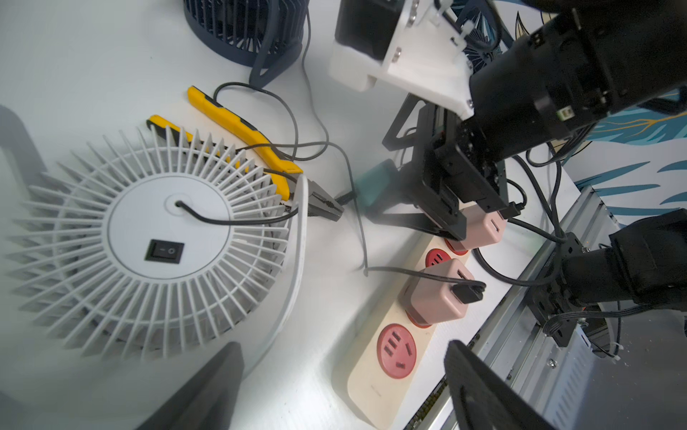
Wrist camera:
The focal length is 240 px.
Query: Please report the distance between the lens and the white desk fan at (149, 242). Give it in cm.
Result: 12.3 cm.
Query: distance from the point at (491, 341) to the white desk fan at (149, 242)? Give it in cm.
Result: 33.1 cm.
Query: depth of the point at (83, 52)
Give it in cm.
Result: 20.5 cm.
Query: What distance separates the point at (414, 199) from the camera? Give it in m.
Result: 0.151 m.
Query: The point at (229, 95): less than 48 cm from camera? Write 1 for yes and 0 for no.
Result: 1
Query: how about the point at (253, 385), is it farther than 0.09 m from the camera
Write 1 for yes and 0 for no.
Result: 1
